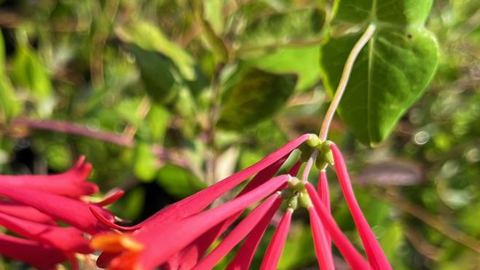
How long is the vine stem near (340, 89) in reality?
Approx. 2.8 cm
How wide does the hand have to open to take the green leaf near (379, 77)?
Approx. 2.2 cm
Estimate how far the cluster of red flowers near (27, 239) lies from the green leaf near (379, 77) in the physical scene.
Approx. 7.3 cm
